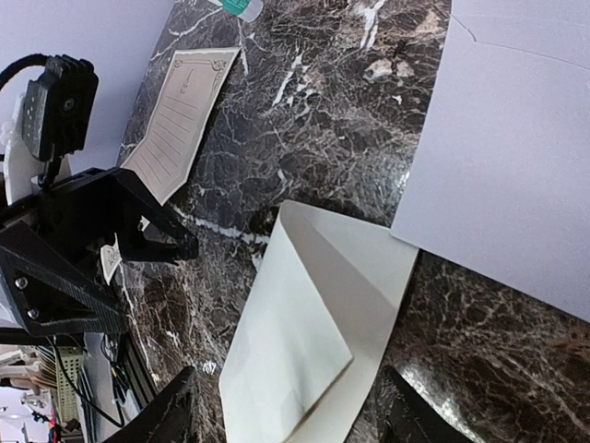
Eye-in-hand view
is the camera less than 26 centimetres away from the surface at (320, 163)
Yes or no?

Yes

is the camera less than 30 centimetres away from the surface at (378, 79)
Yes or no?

Yes

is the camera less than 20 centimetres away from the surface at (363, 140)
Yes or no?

Yes

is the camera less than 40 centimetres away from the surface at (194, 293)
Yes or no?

Yes

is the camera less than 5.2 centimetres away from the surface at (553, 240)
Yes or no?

No

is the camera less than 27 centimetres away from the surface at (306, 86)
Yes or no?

Yes

